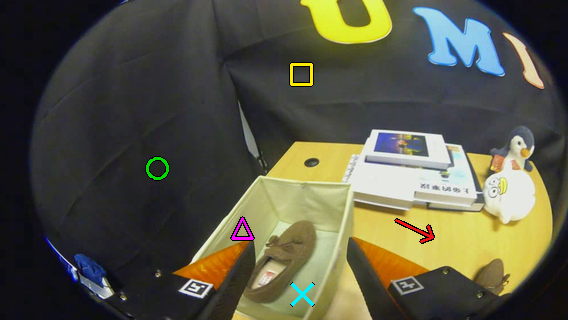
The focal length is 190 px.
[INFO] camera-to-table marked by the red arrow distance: 0.271 meters.
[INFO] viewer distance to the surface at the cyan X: 0.264 meters.
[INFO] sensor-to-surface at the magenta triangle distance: 0.314 meters.
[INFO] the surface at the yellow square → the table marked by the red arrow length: 0.765 meters.
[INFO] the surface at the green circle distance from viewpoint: 0.629 meters.
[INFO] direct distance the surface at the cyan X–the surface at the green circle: 0.704 meters.
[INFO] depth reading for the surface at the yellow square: 0.685 meters.
